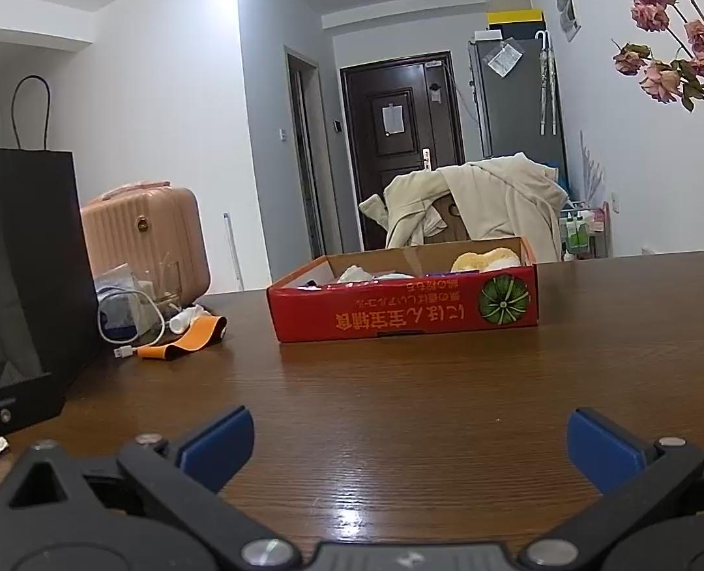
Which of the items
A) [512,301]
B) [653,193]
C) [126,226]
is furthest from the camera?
[653,193]

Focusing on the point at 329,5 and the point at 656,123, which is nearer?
the point at 656,123

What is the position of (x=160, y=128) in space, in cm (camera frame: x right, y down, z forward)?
(-138.0, -110.3, 313.1)

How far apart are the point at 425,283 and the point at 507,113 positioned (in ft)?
9.384

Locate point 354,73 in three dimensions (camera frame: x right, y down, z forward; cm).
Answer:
(-2.3, -226.5, 483.8)

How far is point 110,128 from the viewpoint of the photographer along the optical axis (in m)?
3.237

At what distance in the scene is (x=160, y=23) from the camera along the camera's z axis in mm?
2947

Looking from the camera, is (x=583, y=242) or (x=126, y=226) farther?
(x=583, y=242)

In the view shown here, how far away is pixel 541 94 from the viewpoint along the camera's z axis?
9.400 feet

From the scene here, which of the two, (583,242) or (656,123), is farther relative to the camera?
(583,242)

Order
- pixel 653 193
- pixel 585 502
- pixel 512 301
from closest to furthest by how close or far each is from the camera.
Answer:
1. pixel 585 502
2. pixel 512 301
3. pixel 653 193

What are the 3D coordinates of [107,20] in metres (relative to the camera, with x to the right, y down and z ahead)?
(-1.995, -2.063, 3.047)

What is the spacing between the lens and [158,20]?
294.5 cm

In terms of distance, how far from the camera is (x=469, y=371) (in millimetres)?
442

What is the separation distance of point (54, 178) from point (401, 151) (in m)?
4.599

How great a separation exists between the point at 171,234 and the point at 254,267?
2389mm

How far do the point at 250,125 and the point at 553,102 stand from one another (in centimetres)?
200.0

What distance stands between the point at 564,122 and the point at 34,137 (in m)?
4.268

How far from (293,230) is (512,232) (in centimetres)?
255.5

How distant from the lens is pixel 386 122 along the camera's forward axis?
4903 mm

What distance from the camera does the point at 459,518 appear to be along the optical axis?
24.8cm

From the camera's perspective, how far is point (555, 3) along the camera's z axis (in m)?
2.330

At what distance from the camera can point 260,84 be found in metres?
3.150
